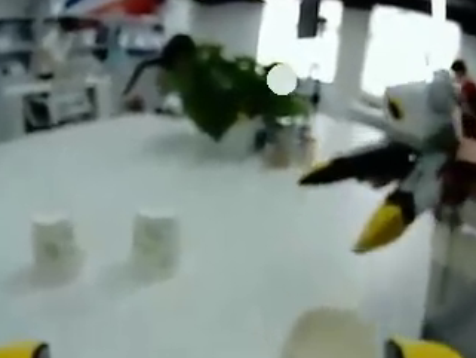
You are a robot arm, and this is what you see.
Would the small cup at (154,254) have to move leftward in the image to sit directly above or below the paper cup at (329,354)?
no

Suppose you list the objects from nearest to farthest relative to the camera. Is the paper cup at (329,354) listed earlier than the small cup at (154,254)?
yes

Is the right half of the image free of the small cup at (154,254)?
yes

Which side border of the image, right or left, has more space between it and the paper cup at (329,354)?
left

A robot must reject the incorrect claim about distance to the camera. Which does it reject: the paper cup at (329,354) is nearer or the small cup at (154,254) is nearer?
the small cup is nearer

